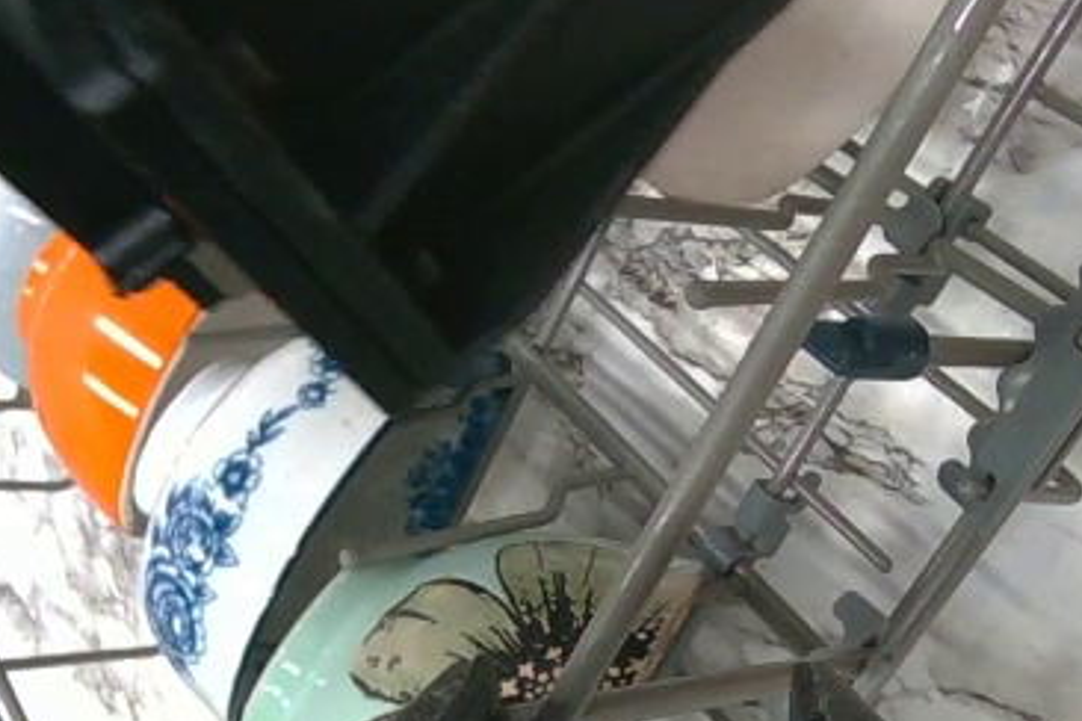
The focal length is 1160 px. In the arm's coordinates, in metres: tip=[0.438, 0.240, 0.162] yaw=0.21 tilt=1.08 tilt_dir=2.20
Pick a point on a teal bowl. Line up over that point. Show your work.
Teal bowl: pixel (509, 598)
Spot straight below the gripper: (655, 686)
Gap right in the image ≈ -0.067 m
Gap up in the image ≈ 0.013 m
Image right, in the arm's axes = (cos(yaw), sin(yaw)) = (cos(0.21), sin(0.21)) = (0.978, 0.208)
Image up, in the arm's axes = (-sin(yaw), cos(yaw)) = (-0.208, 0.978)
Move = gap right × image right + gap up × image up = -0.067 × (0.978, 0.208) + 0.013 × (-0.208, 0.978) = (-0.068, -0.001) m
Goal = tip + move = (0.438, 0.240) + (-0.068, -0.001) = (0.370, 0.239) m
Length of the move = √((-0.068)² + (-0.001)²) = 0.068 m
Lined up before the move (within 0.02 m)? 0.068 ≥ 0.02, so no
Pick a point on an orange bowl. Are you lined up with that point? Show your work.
Orange bowl: pixel (104, 350)
Spot straight below the gripper: (655, 686)
Gap right in the image ≈ -0.203 m
Gap up in the image ≈ 0.080 m
Image right, in the arm's axes = (cos(yaw), sin(yaw)) = (cos(0.21), sin(0.21)) = (0.978, 0.208)
Image up, in the arm's axes = (-sin(yaw), cos(yaw)) = (-0.208, 0.978)
Move = gap right × image right + gap up × image up = -0.203 × (0.978, 0.208) + 0.080 × (-0.208, 0.978) = (-0.215, 0.036) m
Goal = tip + move = (0.438, 0.240) + (-0.215, 0.036) = (0.223, 0.276) m
Length of the move = √((-0.215)² + 0.036²) = 0.218 m
Lined up (within 0.02 m)? 0.218 ≥ 0.02, so no
